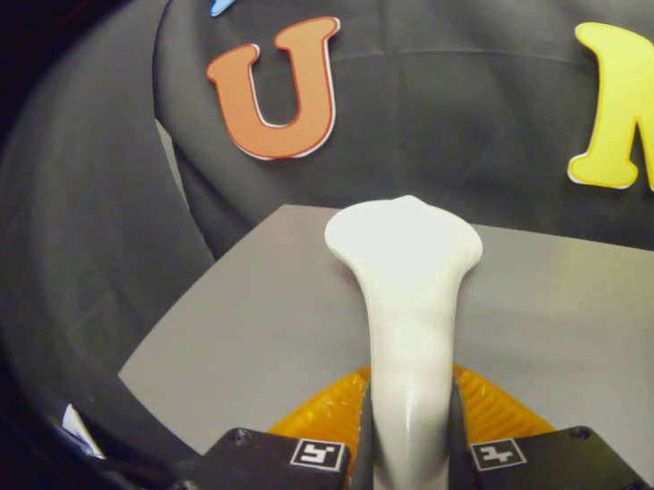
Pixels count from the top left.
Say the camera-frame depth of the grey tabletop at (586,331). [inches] The depth is 4.2 in.
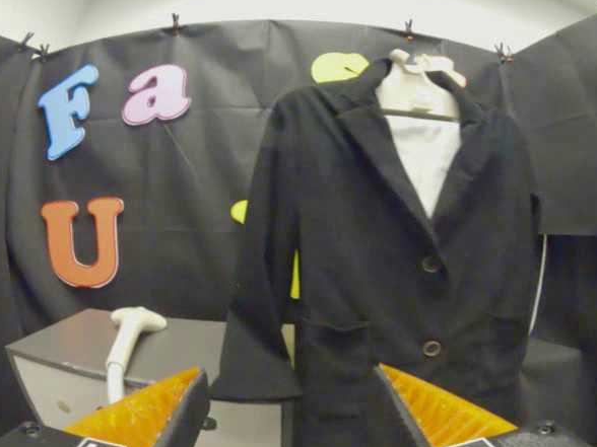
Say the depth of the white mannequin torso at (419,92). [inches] The depth is 17.7 in.
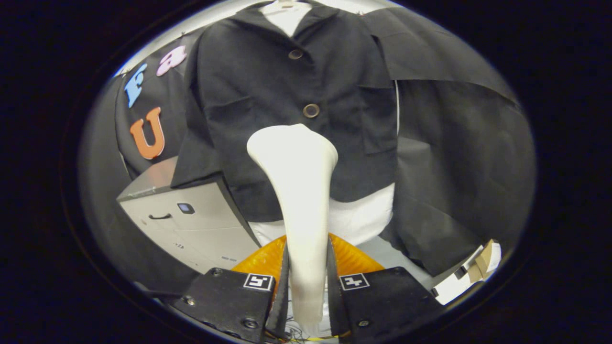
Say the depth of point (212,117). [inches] The depth is 7.4 in.
